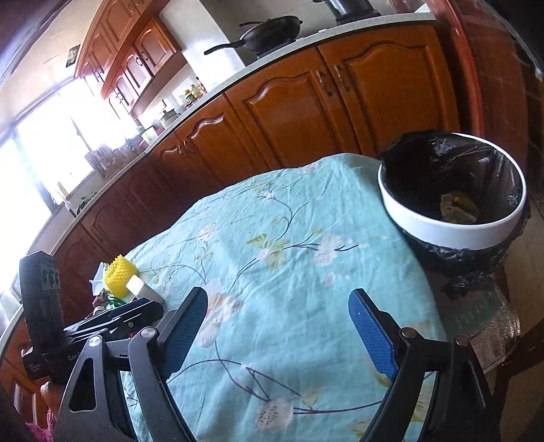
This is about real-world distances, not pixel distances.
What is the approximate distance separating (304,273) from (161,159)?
4.746 ft

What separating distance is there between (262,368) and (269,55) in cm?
87.6

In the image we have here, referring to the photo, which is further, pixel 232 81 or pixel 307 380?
pixel 232 81

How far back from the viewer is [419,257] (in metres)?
0.173

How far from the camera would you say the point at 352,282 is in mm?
180

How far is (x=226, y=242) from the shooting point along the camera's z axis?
13.29 inches

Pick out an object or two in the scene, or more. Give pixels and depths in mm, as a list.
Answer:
- white-rimmed trash can (442,231): 138 mm

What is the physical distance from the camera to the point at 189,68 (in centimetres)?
116.0

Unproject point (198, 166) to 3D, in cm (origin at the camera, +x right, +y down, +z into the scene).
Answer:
(-48.2, -41.3, 118.0)

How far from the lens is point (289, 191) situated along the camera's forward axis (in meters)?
0.358

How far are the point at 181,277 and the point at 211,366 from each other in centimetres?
19.4

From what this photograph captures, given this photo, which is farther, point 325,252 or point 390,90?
point 390,90

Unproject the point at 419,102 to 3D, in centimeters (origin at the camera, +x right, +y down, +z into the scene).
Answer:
(51.0, -46.8, 50.3)

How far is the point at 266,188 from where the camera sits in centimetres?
41.4

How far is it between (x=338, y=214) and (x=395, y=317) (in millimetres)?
152

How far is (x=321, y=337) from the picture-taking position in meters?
0.155

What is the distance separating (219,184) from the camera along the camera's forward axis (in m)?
1.237

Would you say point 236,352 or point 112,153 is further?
point 112,153
